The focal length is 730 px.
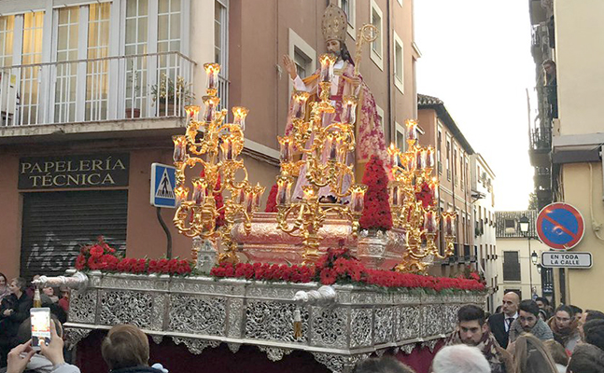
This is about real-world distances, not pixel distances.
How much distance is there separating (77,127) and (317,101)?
12.2 ft

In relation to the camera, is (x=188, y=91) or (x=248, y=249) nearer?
(x=248, y=249)

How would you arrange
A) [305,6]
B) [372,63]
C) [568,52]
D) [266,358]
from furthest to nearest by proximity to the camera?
[372,63] > [305,6] > [568,52] > [266,358]

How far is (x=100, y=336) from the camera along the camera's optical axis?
26.6ft

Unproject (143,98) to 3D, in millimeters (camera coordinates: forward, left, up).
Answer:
(11471, 2504, 1392)

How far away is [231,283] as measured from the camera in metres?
7.36

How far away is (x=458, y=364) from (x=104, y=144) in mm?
9330

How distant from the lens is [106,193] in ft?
39.0

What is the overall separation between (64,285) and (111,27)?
5.49m

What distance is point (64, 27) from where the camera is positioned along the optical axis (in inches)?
492

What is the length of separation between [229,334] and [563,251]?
6.73 metres

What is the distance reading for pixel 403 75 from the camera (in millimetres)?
24112

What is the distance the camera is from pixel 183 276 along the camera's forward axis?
7.67m

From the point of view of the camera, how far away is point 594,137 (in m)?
12.4

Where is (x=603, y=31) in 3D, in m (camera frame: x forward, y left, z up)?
(12.61, -5.20, 2.68)

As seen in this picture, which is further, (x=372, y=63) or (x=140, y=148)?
(x=372, y=63)

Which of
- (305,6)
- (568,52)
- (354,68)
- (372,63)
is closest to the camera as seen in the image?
(354,68)

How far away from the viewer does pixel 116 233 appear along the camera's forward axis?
11.8 meters

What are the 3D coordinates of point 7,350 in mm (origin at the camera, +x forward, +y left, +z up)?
(6852, 2777, -1547)

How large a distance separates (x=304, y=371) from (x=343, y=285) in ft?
3.12

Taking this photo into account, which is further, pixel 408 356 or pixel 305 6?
pixel 305 6

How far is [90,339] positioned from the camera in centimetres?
816

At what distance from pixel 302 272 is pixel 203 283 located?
113cm
